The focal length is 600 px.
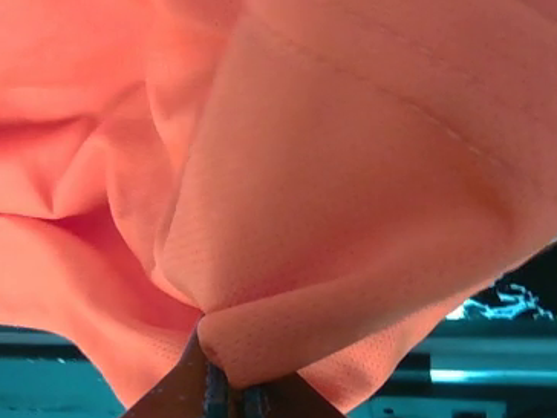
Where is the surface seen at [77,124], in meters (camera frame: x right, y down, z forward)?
(-0.075, -0.031, 0.222)

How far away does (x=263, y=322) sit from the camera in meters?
0.107

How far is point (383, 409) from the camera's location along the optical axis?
0.328 metres

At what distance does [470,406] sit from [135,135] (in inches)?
8.79

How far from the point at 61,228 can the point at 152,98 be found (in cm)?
7.4

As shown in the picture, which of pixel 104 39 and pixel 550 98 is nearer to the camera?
pixel 550 98

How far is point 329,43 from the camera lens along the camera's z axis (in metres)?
0.147

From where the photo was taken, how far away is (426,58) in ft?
0.462

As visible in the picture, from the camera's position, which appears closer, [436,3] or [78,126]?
[436,3]

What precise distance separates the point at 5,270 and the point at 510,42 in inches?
8.28

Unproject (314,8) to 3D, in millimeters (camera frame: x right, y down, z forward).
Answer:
(8, -48, 149)

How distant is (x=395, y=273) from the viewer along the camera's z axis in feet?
0.393

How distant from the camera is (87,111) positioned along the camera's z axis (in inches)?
8.64

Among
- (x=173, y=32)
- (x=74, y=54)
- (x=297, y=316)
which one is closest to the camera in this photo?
(x=297, y=316)

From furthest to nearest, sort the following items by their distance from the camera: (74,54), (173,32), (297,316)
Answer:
(74,54)
(173,32)
(297,316)

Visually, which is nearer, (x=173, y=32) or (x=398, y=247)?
(x=398, y=247)

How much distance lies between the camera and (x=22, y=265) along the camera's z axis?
0.790 ft

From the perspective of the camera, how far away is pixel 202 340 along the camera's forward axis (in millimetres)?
109

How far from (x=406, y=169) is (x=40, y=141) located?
0.481 feet

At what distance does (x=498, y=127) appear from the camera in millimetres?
138

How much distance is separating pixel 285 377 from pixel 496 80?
0.083 m

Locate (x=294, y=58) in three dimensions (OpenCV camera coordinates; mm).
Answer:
(4, -36, 148)

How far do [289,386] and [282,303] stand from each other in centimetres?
2.0
